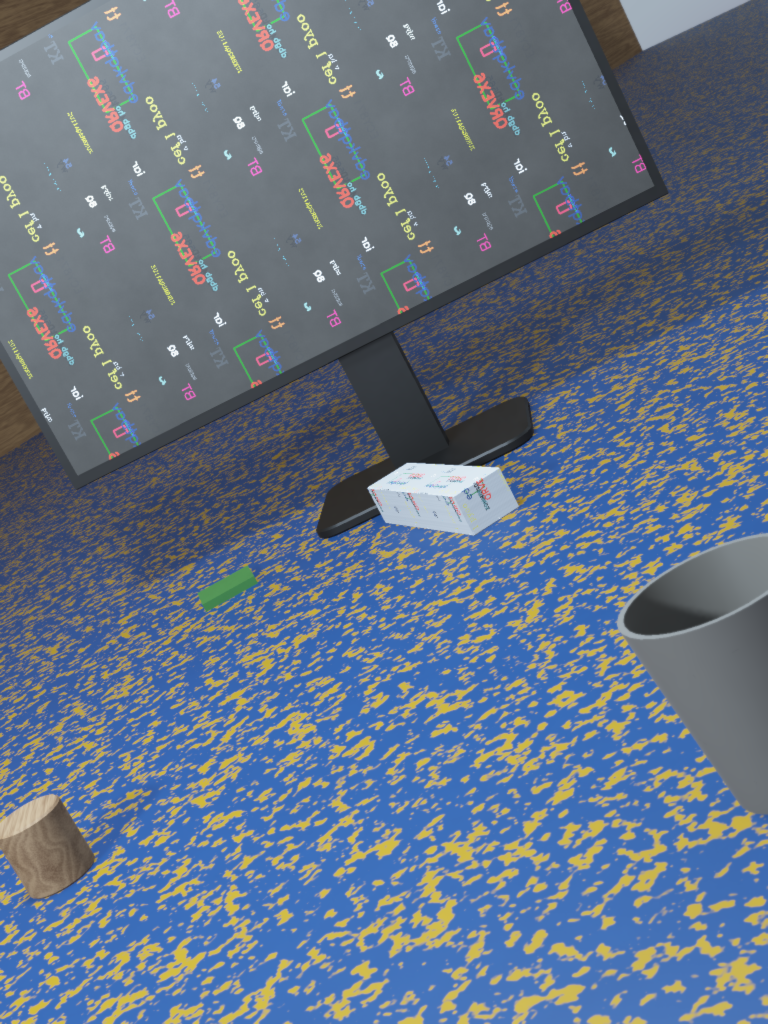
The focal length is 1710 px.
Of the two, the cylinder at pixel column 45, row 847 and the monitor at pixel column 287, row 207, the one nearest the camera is the cylinder.
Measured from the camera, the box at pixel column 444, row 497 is 4 feet away.
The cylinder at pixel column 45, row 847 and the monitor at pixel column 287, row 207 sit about 2 feet from each other.
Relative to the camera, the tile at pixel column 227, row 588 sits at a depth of 5 feet.
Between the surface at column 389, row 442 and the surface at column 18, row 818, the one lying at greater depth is the surface at column 389, row 442.
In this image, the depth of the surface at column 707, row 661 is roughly 2 feet.
